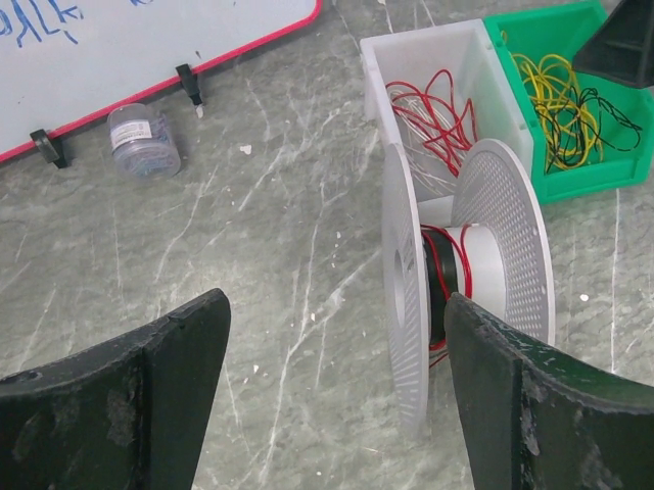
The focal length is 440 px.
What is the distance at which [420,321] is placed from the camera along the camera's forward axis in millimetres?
217

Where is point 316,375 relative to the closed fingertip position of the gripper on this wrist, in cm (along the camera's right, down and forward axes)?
(-1.2, 9.6, 24.0)

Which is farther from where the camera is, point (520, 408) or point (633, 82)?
point (633, 82)

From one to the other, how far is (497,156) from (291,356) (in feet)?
0.803

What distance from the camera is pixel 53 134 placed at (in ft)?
1.492

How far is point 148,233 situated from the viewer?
44.2 centimetres

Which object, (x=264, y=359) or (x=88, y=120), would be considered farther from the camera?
(x=88, y=120)

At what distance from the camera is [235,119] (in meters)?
0.480

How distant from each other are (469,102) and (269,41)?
0.727 feet

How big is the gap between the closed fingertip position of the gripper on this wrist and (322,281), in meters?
0.268

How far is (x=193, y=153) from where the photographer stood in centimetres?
46.9

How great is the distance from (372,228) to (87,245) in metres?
0.278

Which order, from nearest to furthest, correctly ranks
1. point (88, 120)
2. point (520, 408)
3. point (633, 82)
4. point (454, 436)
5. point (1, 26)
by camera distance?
1. point (520, 408)
2. point (633, 82)
3. point (454, 436)
4. point (1, 26)
5. point (88, 120)

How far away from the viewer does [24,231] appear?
0.450 meters

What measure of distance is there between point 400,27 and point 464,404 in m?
0.497

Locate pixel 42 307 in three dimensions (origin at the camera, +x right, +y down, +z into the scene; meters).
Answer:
(-0.264, 0.059, 0.424)

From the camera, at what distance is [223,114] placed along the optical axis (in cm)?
48.4

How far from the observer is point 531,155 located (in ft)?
1.221

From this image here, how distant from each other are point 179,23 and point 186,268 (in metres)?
0.240

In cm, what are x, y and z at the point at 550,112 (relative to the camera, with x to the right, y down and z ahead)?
(23.1, -13.6, 44.0)

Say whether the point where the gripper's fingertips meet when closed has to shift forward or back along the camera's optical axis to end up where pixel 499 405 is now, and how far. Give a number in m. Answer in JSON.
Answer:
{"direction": "back", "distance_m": 0.058}

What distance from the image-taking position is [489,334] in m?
0.101

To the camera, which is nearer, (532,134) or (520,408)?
(520,408)

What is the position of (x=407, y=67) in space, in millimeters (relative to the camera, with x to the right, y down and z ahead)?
(80, -176, 433)

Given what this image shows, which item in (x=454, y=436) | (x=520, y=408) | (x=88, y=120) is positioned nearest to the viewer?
(x=520, y=408)

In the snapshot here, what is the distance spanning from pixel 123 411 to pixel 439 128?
1.352 feet

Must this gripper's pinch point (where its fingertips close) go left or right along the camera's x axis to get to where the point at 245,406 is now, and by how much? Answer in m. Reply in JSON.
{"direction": "left", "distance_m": 0.073}
